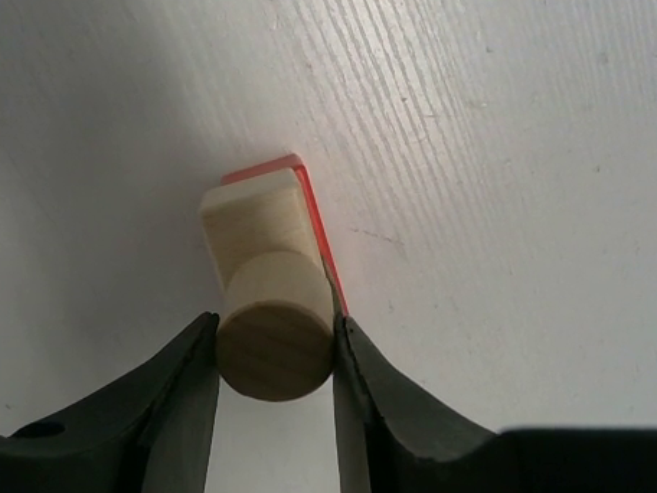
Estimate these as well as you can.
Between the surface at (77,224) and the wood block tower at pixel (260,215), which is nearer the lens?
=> It looks like the wood block tower at pixel (260,215) is nearer.
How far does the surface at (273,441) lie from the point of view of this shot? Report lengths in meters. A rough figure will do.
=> Its depth is about 0.24 meters.
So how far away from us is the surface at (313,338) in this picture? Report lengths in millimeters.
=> 128 millimeters.
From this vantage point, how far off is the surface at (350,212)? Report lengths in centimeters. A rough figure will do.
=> The surface at (350,212) sits about 22 centimeters away.
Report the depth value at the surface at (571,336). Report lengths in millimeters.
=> I'd say 246 millimeters.
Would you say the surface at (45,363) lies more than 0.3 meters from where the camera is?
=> no
